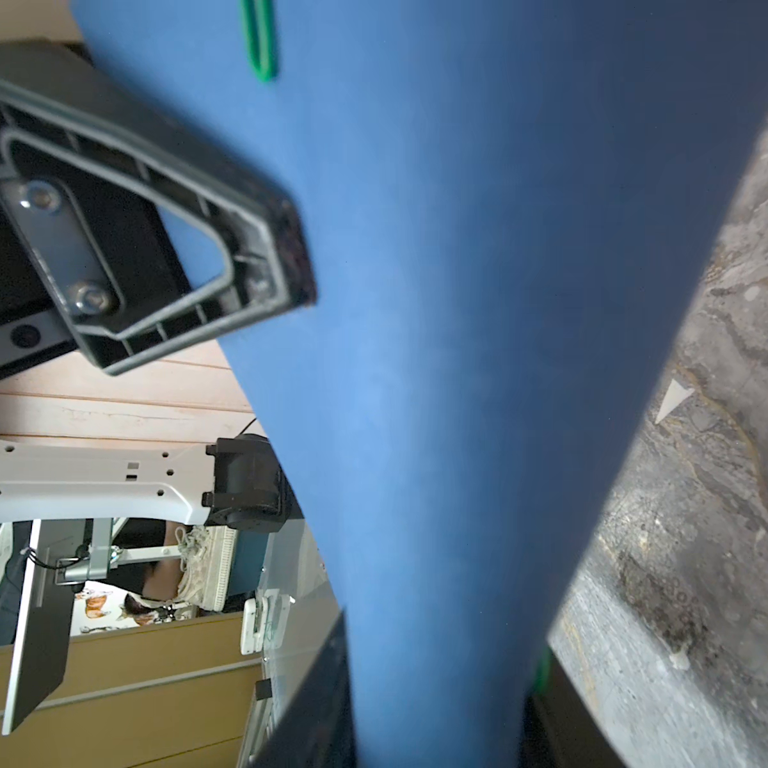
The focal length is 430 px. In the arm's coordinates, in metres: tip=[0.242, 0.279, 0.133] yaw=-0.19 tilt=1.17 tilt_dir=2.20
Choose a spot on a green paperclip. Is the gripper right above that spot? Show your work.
Green paperclip: pixel (257, 39)
Spot straight below the gripper: (733, 572)
Error right in the image: about 0.042 m, ignoring height (the point only appears left of the landing spot because of the viewpoint)
Error up in the image: about 0.076 m
Image right, in the arm's axes = (cos(yaw), sin(yaw)) = (cos(-0.19), sin(-0.19)) = (0.982, -0.189)
Image up, in the arm's axes = (-sin(yaw), cos(yaw)) = (0.189, 0.982)
Move = error right * image right + error up * image up = 0.042 * (0.982, -0.189) + 0.076 * (0.189, 0.982) = (0.056, 0.067) m
New position = tip + move = (0.242, 0.279) + (0.056, 0.067) = (0.298, 0.346) m
Distance to move = sqrt(0.056^2 + 0.067^2) = 0.087 m
Lined up (within 0.02 m)? 0.087 >= 0.02, so no
